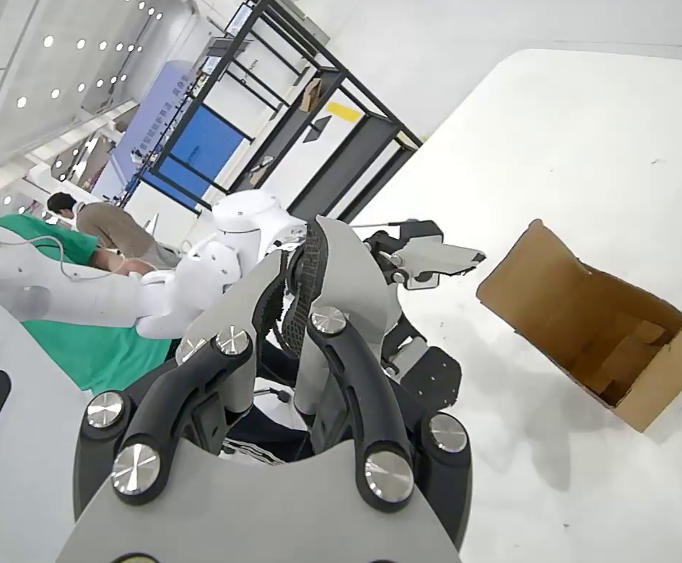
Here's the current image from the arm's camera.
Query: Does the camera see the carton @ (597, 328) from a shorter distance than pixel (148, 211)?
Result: Yep
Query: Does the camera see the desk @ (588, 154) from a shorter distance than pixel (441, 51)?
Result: Yep
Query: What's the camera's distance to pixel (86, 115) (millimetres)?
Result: 4487
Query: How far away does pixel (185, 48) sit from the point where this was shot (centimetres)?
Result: 459.3
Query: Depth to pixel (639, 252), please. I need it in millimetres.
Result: 393
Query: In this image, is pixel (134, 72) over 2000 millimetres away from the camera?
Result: Yep
